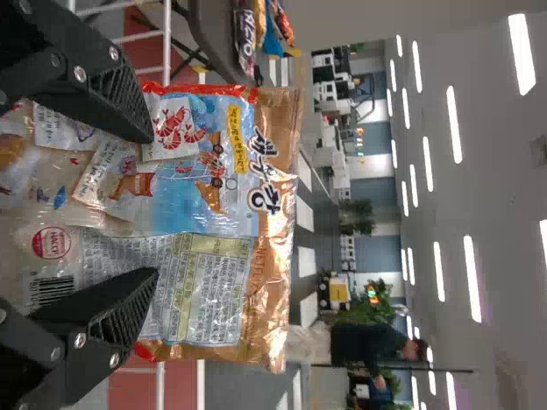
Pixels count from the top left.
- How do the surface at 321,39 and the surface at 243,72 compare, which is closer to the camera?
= surface at 243,72
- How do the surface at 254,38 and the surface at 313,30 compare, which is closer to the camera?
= surface at 254,38
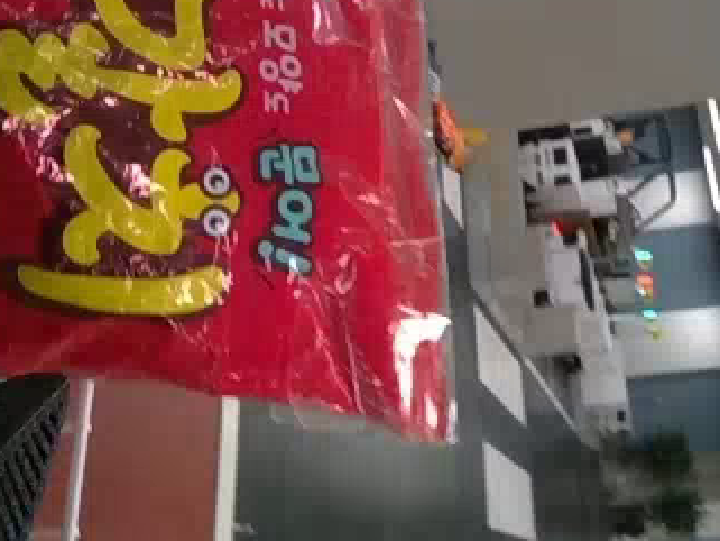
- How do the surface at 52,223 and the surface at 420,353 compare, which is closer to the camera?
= surface at 52,223
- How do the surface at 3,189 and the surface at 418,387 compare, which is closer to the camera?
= surface at 3,189
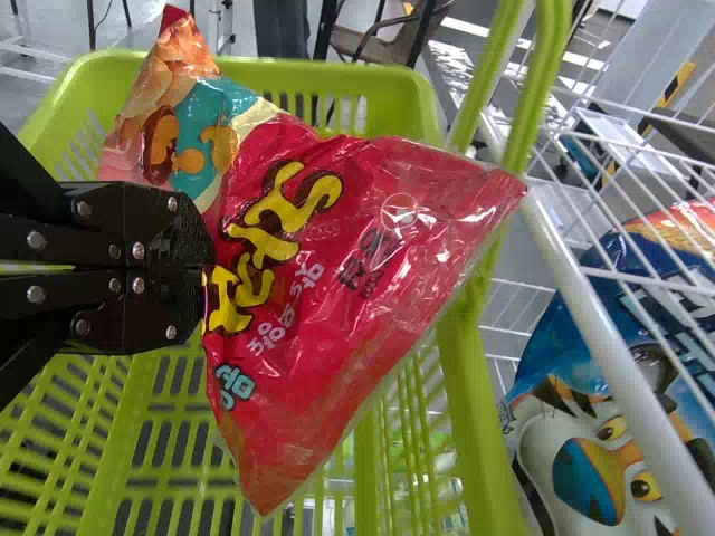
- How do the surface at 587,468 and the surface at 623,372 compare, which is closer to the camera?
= surface at 623,372
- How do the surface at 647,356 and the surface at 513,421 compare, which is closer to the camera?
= surface at 647,356
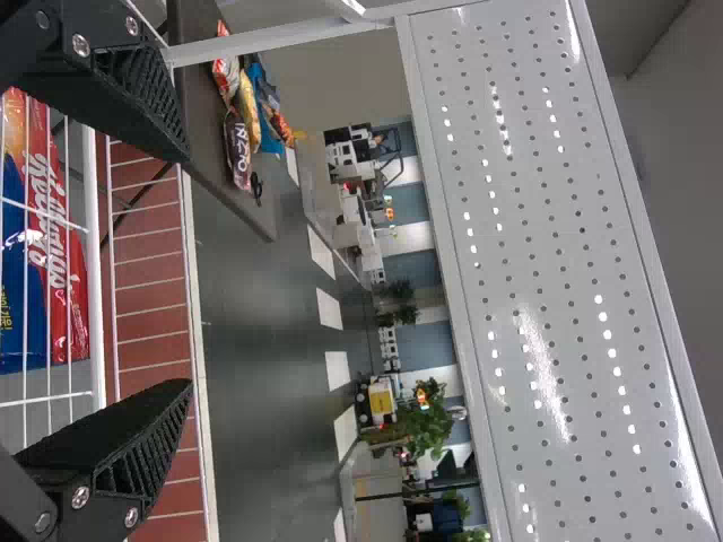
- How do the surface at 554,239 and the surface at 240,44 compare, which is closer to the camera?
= surface at 554,239
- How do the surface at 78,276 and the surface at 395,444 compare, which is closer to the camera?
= surface at 78,276
